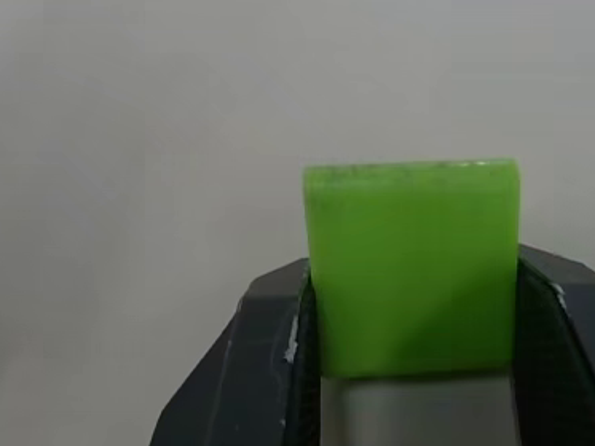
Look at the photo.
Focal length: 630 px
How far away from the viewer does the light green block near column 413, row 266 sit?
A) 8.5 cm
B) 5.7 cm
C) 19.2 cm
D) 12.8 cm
A
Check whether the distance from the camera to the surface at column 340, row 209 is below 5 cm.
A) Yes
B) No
B
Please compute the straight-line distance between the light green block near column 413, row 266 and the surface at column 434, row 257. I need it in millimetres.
3 mm.
